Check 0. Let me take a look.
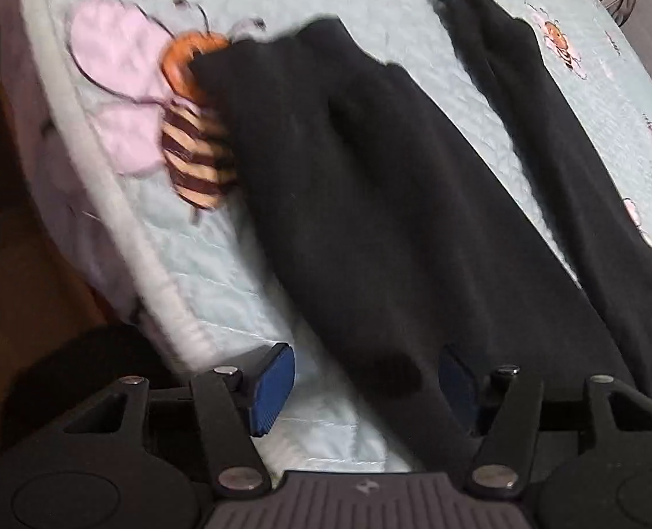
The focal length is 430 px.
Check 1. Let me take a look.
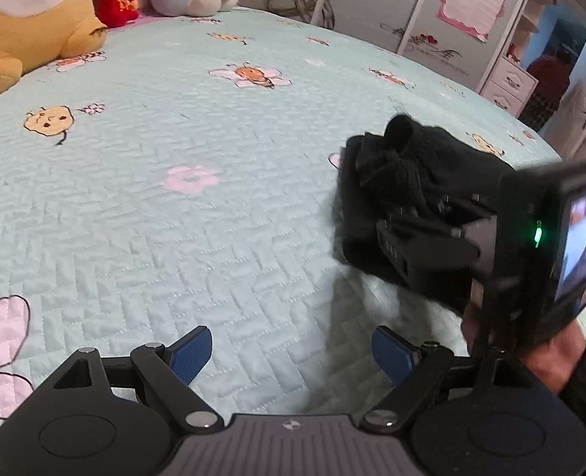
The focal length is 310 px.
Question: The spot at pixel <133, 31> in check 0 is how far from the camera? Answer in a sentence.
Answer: I'd estimate 16.4 centimetres.

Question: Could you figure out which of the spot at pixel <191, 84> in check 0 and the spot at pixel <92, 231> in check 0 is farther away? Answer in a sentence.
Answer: I'd go with the spot at pixel <191, 84> in check 0.

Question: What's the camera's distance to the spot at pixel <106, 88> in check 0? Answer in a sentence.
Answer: The depth is 15.1 centimetres.

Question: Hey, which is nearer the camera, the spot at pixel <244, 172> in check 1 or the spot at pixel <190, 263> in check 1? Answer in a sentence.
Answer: The nearer one is the spot at pixel <190, 263> in check 1.

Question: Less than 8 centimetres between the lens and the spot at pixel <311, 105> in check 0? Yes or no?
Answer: no

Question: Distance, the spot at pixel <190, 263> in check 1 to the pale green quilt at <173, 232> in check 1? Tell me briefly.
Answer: About 3.3 centimetres.

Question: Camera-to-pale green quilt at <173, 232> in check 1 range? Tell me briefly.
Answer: 22.6 centimetres, roughly.

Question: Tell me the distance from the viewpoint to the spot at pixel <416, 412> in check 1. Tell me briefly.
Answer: Around 6.1 centimetres.

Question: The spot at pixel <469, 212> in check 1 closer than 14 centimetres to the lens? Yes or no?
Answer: no

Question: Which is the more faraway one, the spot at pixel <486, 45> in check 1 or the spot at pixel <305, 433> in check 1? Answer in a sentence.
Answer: The spot at pixel <486, 45> in check 1 sits farther back.

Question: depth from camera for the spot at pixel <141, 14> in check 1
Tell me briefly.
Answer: Close to 84.1 centimetres.

